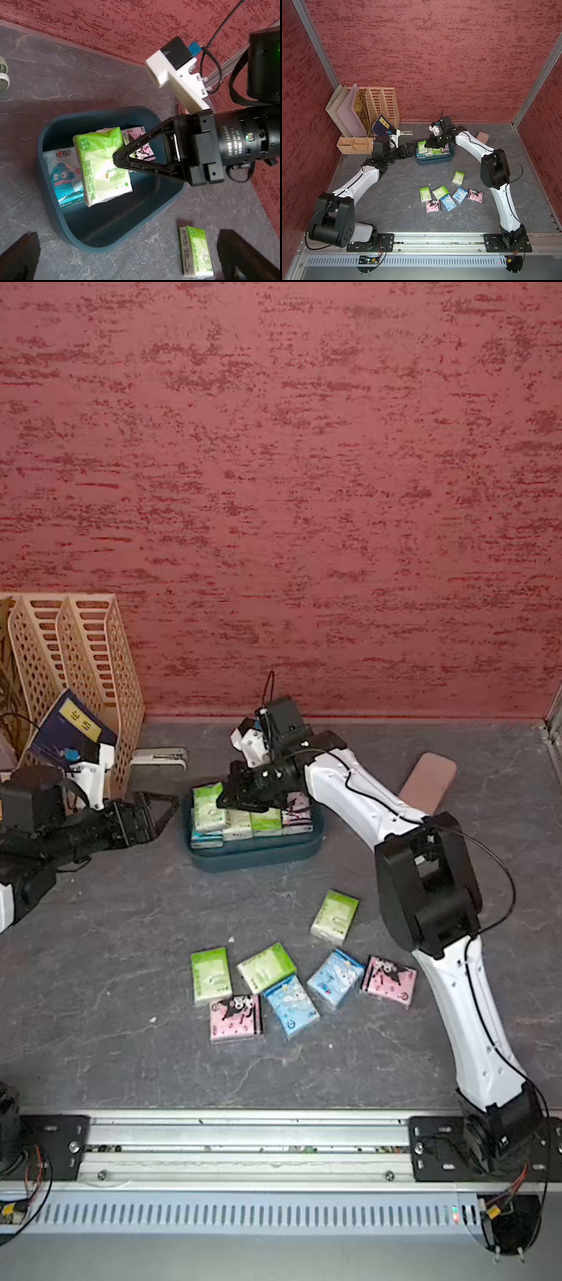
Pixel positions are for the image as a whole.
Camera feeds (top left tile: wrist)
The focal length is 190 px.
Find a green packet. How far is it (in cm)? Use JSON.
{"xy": [103, 167], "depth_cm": 24.4}
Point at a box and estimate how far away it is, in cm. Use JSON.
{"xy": [48, 153], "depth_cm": 24.8}
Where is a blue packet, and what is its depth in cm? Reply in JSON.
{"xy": [63, 176], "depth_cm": 24.4}
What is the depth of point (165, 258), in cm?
32.1
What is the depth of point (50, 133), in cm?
24.7
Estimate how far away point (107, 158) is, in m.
0.252
